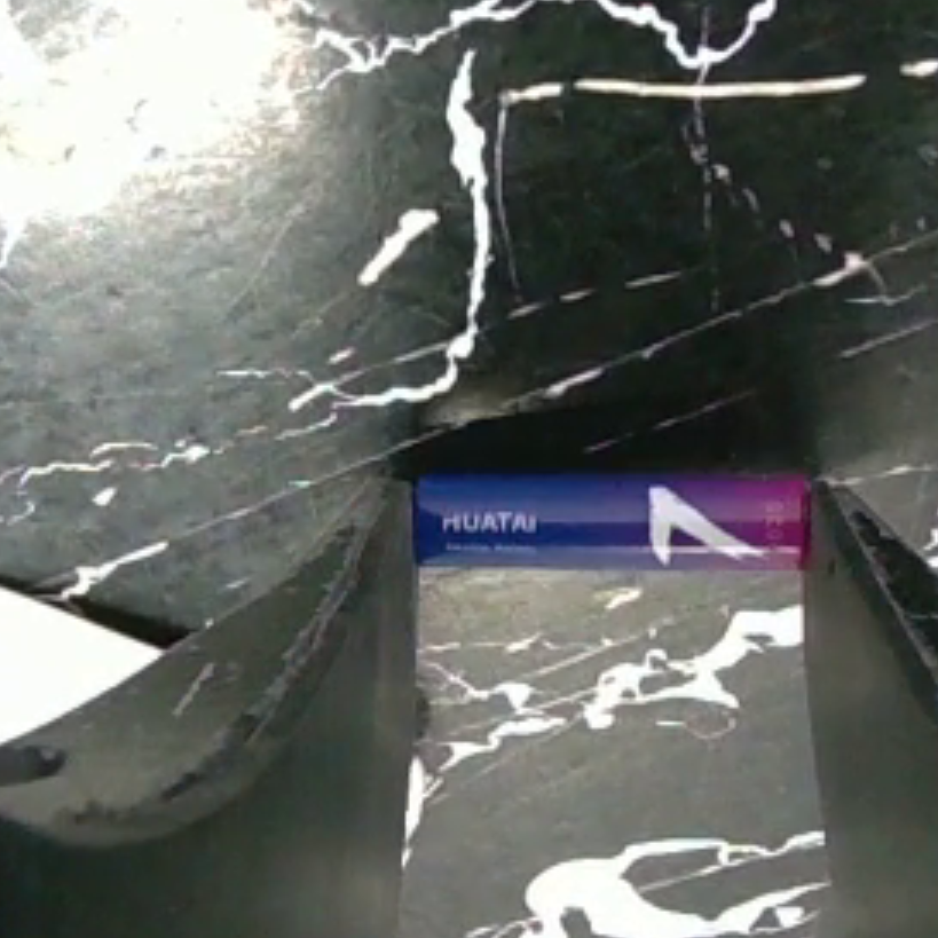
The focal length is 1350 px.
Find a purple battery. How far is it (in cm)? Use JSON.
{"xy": [561, 520], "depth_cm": 14.8}
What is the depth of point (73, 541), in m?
0.154
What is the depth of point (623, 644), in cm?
16.6
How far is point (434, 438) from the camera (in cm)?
15.1
